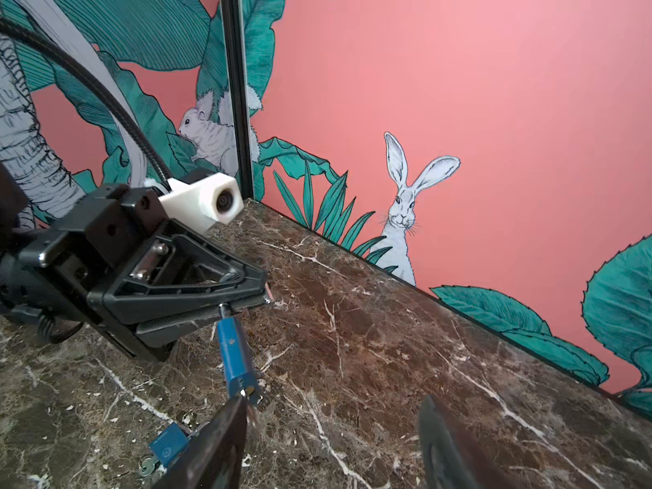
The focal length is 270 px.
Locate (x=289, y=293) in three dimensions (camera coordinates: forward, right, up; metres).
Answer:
(0.597, -0.080, -0.101)

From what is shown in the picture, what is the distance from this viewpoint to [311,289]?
1.995 feet

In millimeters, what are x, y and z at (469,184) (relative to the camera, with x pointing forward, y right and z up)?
(525, 276, 106)

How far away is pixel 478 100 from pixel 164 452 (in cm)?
67.8

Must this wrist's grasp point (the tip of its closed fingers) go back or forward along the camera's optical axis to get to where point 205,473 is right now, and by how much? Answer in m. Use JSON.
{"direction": "back", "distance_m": 0.031}

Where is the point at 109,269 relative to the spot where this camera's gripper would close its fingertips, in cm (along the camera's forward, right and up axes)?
(6.5, -12.4, 4.0)

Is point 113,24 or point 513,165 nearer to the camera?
point 513,165

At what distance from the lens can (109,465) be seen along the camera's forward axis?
1.110 feet

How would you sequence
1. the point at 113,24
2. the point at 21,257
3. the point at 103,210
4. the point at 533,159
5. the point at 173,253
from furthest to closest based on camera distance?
the point at 113,24 → the point at 533,159 → the point at 173,253 → the point at 103,210 → the point at 21,257

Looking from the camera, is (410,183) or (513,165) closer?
(513,165)

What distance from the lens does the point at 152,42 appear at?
2.004 feet

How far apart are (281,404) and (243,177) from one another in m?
0.696

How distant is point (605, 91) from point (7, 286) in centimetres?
64.7

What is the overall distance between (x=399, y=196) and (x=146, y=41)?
0.626 m

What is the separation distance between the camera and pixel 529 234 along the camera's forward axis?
492 mm

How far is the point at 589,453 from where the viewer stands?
1.279ft

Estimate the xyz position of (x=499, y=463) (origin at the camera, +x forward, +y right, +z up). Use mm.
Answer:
(372, 245, -289)

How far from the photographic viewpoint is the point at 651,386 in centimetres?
45.1

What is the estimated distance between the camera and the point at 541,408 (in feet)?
1.435

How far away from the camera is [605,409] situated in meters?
0.444

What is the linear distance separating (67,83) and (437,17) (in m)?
0.674

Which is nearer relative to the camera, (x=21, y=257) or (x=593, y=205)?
(x=21, y=257)

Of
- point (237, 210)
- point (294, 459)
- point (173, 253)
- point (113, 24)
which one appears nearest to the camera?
point (173, 253)

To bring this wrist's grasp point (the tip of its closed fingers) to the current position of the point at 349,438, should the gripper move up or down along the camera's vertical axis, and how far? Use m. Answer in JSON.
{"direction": "down", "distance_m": 0.206}

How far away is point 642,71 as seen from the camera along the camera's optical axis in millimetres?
350

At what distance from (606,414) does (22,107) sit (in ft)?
3.643

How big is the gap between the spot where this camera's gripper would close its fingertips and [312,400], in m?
0.373
